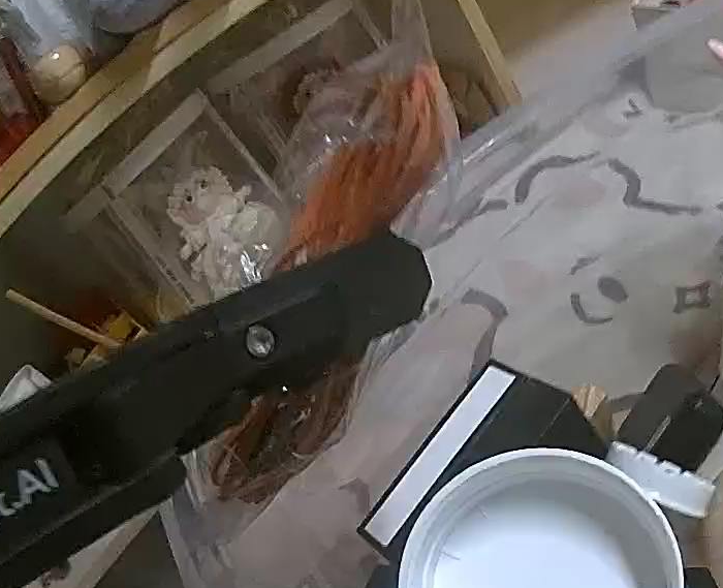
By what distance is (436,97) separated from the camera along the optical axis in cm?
12.3

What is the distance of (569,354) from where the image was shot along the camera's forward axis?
1.328 feet

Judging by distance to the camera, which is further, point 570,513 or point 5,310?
point 5,310

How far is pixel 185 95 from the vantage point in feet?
1.81

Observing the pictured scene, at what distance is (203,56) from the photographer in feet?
1.82

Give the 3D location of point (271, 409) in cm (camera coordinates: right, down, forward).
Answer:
(-1.9, 2.3, 13.2)

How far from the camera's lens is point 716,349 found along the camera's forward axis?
1.150ft

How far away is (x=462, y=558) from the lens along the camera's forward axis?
11.9 centimetres

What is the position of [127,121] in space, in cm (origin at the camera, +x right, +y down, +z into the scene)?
(-21.0, -15.4, 52.3)

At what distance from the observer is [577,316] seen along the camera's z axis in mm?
424

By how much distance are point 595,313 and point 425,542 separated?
336mm

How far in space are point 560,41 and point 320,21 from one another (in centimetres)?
37.1

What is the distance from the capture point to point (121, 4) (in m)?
0.38

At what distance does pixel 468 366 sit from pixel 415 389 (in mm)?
42

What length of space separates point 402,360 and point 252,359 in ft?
1.27

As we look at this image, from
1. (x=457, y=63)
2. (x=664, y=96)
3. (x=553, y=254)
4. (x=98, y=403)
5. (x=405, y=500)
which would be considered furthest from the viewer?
(x=457, y=63)

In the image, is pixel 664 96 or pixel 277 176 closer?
pixel 664 96

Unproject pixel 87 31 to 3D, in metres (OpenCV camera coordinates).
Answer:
(-0.215, -0.200, 0.422)

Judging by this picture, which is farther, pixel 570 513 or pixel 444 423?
pixel 444 423

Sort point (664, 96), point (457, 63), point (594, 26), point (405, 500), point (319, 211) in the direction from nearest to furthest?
point (319, 211) < point (405, 500) < point (664, 96) < point (457, 63) < point (594, 26)

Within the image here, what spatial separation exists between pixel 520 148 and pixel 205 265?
1.324 feet

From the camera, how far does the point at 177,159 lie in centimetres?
56.6

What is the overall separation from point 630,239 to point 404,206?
0.38m
